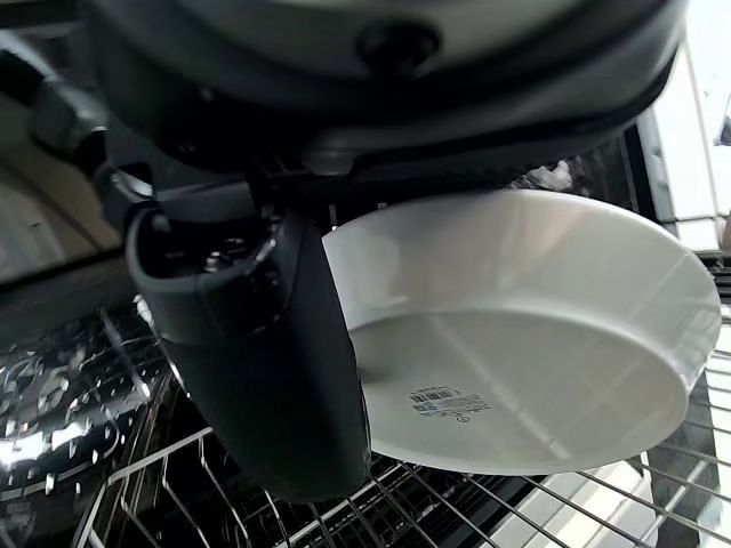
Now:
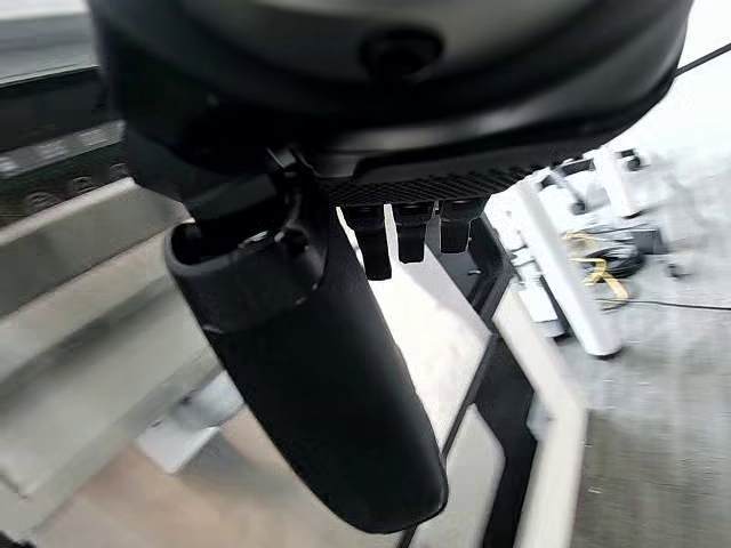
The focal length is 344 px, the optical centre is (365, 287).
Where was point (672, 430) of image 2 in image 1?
out of view
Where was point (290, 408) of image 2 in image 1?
on the gripper
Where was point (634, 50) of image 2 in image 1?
on the gripper
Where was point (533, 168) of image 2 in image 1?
on the gripper
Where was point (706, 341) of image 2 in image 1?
out of view
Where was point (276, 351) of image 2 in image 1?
on the gripper
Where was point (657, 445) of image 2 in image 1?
out of view
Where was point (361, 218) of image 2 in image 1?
moved
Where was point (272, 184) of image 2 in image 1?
on the gripper
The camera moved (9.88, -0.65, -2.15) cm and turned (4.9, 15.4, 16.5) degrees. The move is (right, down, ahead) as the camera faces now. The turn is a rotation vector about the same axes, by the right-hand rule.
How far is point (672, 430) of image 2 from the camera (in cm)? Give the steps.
Same point in image 1: out of view, so can't triangulate
Depth by eye ≈ 47.8 cm
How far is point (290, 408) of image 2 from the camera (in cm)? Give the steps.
Same point in image 1: it moves with the camera, so can't triangulate
Depth by eye ≈ 6.9 cm
